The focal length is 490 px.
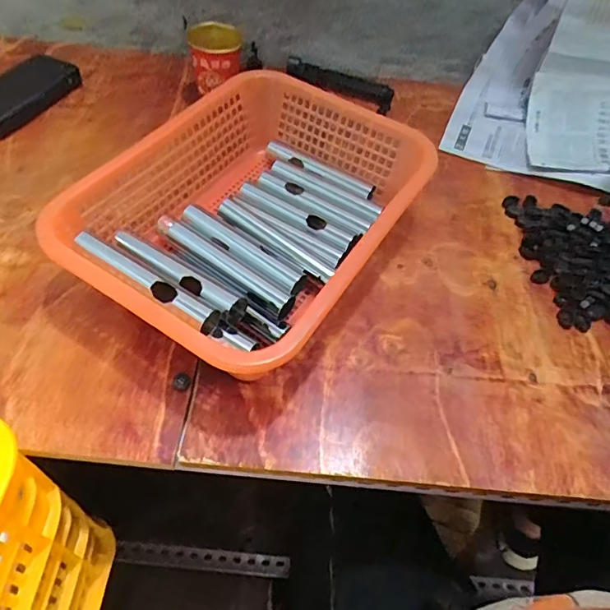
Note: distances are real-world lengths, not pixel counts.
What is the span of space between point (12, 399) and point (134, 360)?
0.100m

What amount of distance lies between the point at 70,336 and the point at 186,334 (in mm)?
154

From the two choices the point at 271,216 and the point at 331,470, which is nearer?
the point at 331,470

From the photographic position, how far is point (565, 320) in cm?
49.6

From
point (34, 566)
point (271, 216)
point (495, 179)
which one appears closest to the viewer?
point (34, 566)

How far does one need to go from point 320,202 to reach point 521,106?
1.131 ft

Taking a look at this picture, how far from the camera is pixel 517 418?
0.434 metres

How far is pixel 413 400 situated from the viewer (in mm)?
439

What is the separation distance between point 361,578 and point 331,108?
1.673 feet

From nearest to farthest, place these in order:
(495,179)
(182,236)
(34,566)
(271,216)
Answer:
(34,566)
(182,236)
(271,216)
(495,179)

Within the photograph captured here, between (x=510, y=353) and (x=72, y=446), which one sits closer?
(x=72, y=446)

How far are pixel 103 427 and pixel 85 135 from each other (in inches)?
15.62

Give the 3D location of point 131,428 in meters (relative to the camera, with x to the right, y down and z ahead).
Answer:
(-0.144, 0.102, 0.406)

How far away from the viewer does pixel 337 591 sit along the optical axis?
1.701ft

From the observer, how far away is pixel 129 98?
26.20 inches

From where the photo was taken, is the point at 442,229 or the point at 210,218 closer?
the point at 210,218

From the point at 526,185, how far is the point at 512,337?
22.1 centimetres

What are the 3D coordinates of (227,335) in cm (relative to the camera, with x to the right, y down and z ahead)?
(-6.4, 2.5, 40.6)

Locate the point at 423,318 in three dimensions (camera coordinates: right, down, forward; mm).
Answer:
(118, 14, 490)

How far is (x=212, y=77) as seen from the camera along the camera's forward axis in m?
0.628

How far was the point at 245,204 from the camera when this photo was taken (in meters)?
0.515

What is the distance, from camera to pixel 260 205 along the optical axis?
1.719 ft

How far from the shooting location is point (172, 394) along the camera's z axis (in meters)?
0.427
